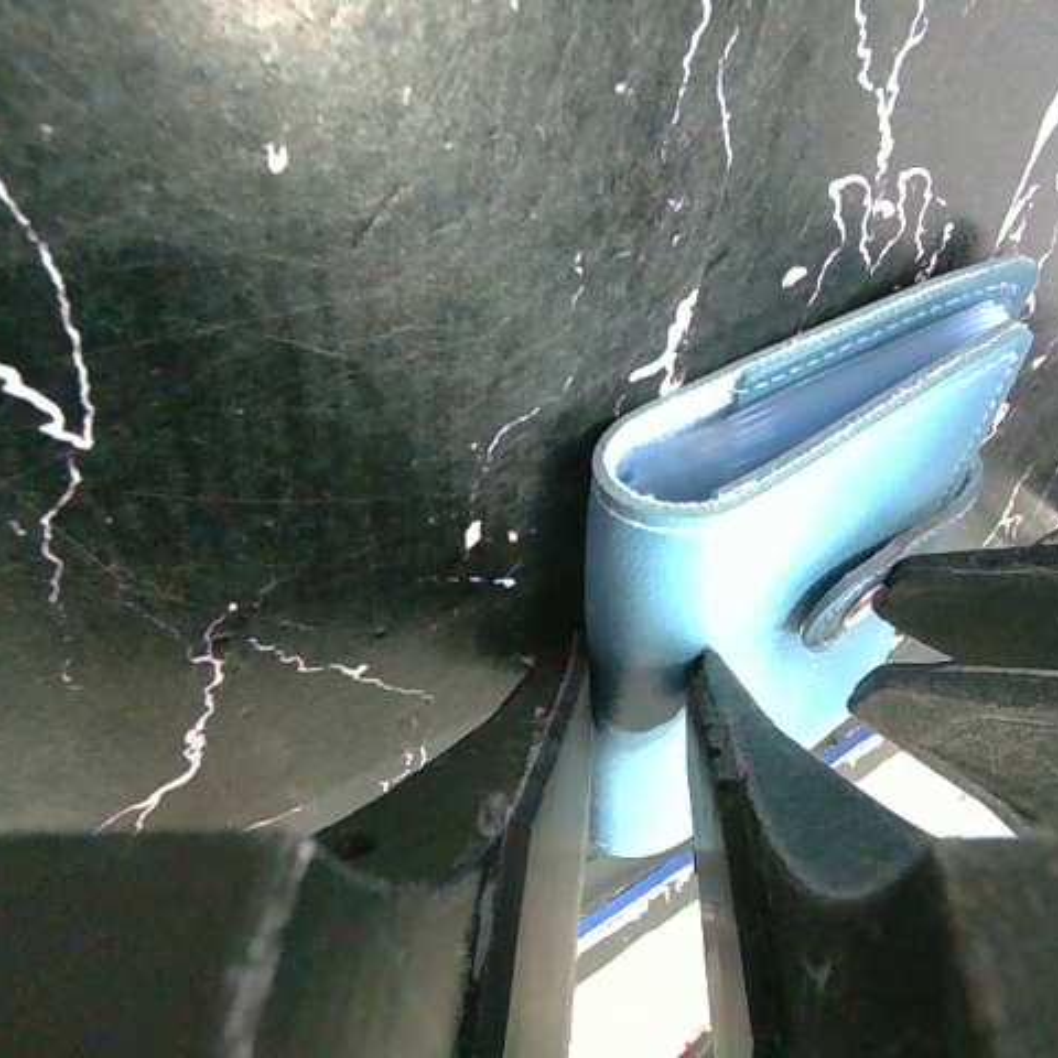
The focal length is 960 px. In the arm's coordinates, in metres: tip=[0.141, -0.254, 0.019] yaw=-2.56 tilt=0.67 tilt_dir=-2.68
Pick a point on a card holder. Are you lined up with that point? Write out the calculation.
Card holder: pixel (785, 474)
Where the gripper would land if it went straight down: (633, 652)
Error right in the picture ~ 0.016 m
Error up in the picture ~ 0.042 m
Picture right, in the arm's axes = (cos(yaw), sin(yaw)) = (cos(-2.56), sin(-2.56)) = (-0.836, -0.549)
Picture up, in the arm's axes = (-sin(yaw), cos(yaw)) = (0.549, -0.836)
Move = error right * picture right + error up * picture up = 0.016 * (-0.836, -0.549) + 0.042 * (0.549, -0.836) = (0.010, -0.044) m
Target = tip + move = (0.141, -0.254) + (0.010, -0.044) = (0.151, -0.298) m
Length of the move = sqrt(0.010**2 + (-0.044)**2) = 0.045 m
Lined up (within 0.02 m)? 0.045 >= 0.02, so no
